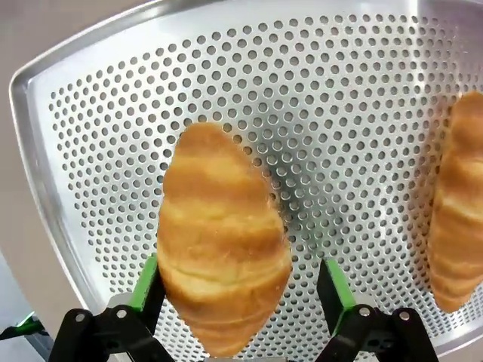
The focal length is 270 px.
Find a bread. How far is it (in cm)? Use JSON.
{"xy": [225, 258], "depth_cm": 11.2}
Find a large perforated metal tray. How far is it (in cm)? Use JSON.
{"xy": [334, 92], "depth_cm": 13.1}
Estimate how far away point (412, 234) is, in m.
0.152
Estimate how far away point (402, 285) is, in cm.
16.3
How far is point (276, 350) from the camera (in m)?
0.189
